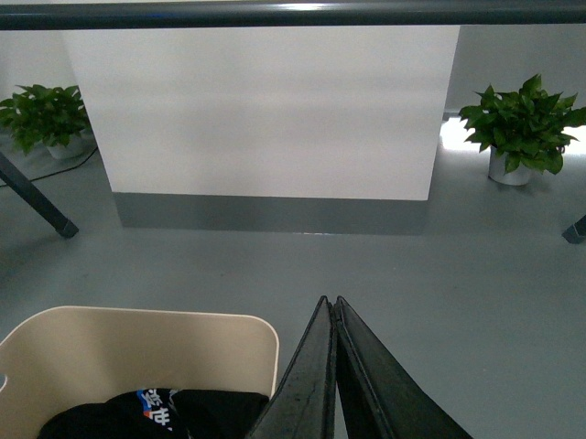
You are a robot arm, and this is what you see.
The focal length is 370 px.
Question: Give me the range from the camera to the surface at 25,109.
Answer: About 136.7 centimetres.

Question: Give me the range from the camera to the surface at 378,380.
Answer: About 6.8 centimetres.

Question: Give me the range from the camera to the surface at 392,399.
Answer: About 6.4 centimetres.

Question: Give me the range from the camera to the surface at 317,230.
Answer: About 102.1 centimetres.

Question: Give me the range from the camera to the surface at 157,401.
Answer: About 55.3 centimetres.

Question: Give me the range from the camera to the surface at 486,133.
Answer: About 118.9 centimetres.

